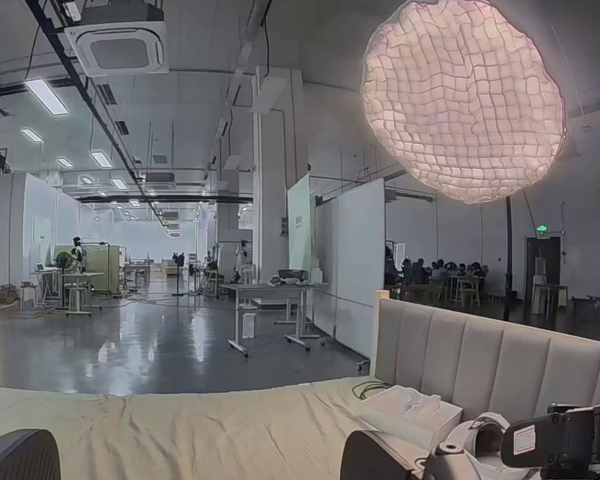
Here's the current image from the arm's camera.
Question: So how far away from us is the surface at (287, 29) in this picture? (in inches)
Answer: 200.9 in.

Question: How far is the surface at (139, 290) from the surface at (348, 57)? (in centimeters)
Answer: 621.5 cm.

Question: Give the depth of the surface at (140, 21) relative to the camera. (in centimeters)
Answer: 251.4 cm.

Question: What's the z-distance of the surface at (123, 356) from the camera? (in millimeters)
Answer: 2887 mm.

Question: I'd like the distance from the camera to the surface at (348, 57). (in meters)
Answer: 5.966 m.

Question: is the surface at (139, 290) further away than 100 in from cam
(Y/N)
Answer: Y.

